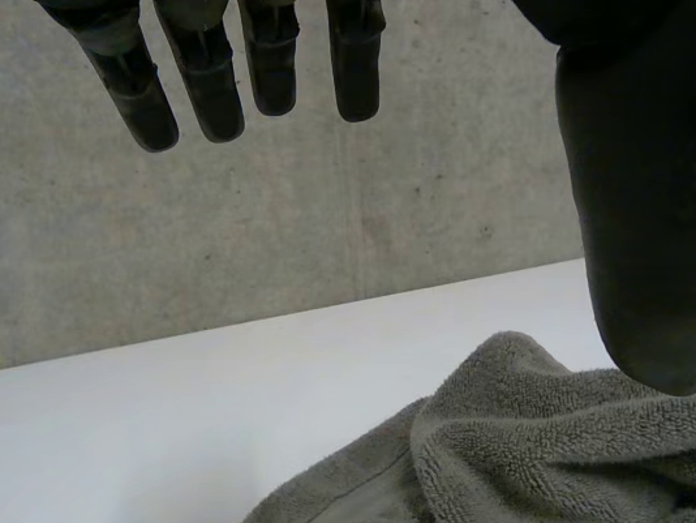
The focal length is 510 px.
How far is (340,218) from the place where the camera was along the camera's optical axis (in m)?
0.73

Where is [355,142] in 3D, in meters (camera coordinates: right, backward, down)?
(0.010, -0.714, -0.164)

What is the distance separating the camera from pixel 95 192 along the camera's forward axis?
638 millimetres

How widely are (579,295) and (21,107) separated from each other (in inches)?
28.87

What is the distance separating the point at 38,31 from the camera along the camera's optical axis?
1.922ft

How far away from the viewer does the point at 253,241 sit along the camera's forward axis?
0.71 metres

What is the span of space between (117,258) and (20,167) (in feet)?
0.48

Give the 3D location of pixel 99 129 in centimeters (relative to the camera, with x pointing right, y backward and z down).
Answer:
(-29.6, -62.4, -15.7)

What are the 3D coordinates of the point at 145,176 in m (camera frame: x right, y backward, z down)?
(-0.252, -0.650, -0.106)

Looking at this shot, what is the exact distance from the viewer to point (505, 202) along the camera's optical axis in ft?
2.63

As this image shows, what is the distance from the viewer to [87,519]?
372 millimetres

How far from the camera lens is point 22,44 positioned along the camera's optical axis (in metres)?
0.58

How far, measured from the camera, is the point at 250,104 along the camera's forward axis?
2.173 ft

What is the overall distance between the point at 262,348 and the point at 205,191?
8.58 inches

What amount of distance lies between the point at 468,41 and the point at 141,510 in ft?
2.25

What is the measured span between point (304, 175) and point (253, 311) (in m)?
0.20

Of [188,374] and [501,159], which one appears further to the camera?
[501,159]

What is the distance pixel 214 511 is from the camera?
1.201 ft

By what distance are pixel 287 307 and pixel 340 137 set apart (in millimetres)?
250
